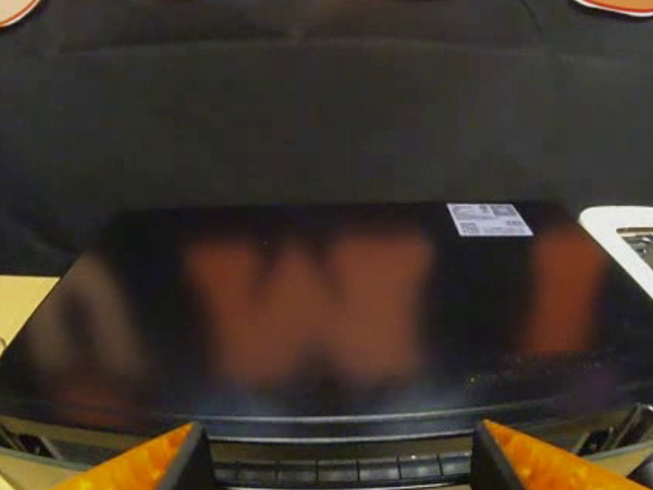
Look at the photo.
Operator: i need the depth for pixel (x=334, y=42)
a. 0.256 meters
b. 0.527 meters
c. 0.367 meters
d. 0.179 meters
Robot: b
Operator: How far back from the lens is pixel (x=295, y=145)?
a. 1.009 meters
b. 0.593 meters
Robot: b
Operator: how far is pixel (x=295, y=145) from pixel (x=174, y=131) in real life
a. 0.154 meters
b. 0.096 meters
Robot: a
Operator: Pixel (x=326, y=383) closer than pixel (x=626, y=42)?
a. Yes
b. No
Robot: a
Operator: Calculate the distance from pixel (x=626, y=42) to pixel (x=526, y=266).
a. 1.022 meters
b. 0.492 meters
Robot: b
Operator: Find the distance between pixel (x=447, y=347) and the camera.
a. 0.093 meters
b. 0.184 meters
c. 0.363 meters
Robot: b
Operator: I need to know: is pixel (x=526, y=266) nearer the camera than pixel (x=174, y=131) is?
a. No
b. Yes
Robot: b
